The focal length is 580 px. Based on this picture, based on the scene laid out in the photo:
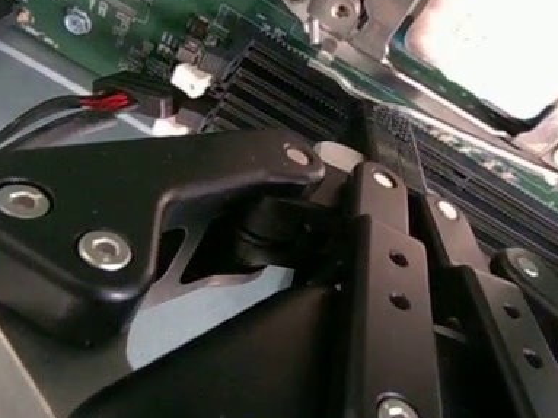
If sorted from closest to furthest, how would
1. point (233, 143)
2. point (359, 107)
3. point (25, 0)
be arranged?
point (233, 143)
point (359, 107)
point (25, 0)

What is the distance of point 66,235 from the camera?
76 millimetres

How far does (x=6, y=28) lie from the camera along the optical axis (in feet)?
0.591

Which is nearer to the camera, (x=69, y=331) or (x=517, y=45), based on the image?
(x=69, y=331)

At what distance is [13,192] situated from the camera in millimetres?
78

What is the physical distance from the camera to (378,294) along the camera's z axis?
3.22 inches

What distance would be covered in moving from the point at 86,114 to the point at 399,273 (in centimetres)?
9.5

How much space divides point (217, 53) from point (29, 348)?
0.293 feet

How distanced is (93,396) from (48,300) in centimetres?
1.4

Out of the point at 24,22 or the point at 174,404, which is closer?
the point at 174,404

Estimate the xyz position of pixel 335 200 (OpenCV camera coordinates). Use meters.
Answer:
(0.012, -0.002, 0.117)

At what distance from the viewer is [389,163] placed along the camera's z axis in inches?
5.20

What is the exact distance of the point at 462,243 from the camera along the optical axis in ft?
0.376

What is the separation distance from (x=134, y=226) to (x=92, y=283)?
13 millimetres

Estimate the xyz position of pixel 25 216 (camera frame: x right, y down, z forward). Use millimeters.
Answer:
(-32, 1, 76)

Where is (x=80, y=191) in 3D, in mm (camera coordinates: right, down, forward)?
(-27, -3, 83)

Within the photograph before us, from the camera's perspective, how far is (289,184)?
0.361 feet

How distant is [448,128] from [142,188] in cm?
9.5

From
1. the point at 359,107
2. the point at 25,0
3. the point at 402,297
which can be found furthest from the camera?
the point at 25,0

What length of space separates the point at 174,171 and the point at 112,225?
1.9 centimetres

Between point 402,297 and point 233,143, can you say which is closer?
point 402,297

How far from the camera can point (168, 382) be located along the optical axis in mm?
66

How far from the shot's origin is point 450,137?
0.514 ft
